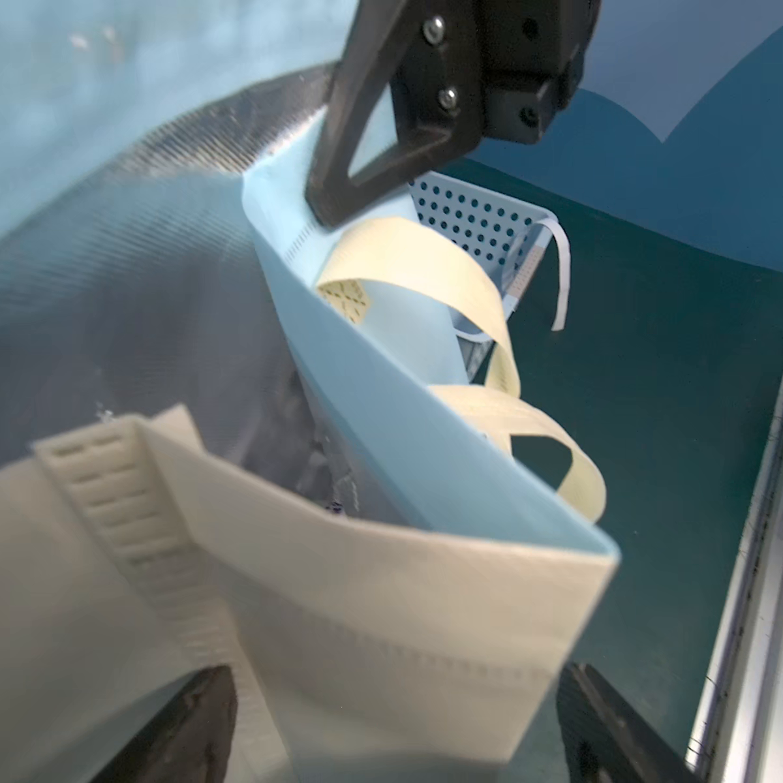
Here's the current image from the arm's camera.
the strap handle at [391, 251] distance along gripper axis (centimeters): 9.9
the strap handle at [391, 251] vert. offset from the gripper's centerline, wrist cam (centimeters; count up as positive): +7.0
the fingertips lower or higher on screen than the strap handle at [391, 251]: lower
